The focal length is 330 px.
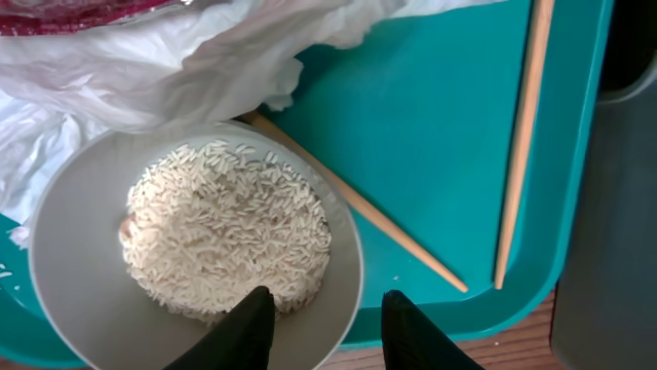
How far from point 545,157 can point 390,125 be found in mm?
77

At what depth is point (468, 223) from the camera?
17.4 cm

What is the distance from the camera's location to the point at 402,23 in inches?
5.74

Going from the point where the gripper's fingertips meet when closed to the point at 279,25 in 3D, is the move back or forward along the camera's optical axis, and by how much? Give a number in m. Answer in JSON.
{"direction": "back", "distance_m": 0.021}

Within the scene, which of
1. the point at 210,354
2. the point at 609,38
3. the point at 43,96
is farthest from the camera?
the point at 609,38

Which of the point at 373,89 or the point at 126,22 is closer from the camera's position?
the point at 126,22

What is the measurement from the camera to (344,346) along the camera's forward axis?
0.175 metres

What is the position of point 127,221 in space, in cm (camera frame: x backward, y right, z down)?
(-15.1, -9.2, 1.6)

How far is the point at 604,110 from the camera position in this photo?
0.152m

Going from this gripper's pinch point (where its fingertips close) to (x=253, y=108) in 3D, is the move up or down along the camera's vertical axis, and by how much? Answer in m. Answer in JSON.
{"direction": "up", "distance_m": 0.056}

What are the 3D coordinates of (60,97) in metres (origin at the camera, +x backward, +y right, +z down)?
(-0.093, -0.076, -0.025)

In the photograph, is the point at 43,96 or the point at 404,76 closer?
the point at 43,96

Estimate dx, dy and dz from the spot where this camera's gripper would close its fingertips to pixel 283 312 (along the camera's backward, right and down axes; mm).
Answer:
(-70, -22, 29)

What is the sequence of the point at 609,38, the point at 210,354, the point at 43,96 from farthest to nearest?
the point at 609,38, the point at 43,96, the point at 210,354

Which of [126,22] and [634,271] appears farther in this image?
[634,271]

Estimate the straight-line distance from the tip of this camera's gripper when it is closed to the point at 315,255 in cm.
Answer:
6.3

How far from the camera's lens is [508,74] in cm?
15.4

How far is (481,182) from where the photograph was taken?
0.552ft

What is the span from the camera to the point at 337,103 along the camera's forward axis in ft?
0.505

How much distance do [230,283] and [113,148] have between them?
76mm

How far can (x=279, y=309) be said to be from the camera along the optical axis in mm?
164

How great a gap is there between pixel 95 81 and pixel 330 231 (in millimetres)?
105

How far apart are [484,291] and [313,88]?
143mm

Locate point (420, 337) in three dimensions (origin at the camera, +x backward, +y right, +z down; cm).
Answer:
(-6.5, 1.8, 3.0)

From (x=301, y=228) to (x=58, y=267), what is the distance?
9.5 cm

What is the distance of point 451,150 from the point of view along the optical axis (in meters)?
0.163

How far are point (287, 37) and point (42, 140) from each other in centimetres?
11.5
